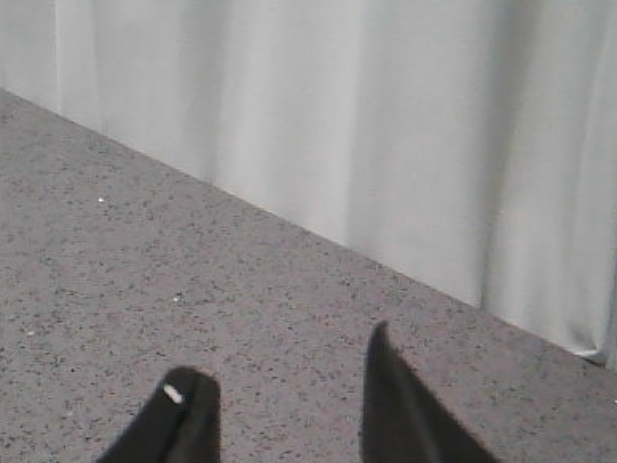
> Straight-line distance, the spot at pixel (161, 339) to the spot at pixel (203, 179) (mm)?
215
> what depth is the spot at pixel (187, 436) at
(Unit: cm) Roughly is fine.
9
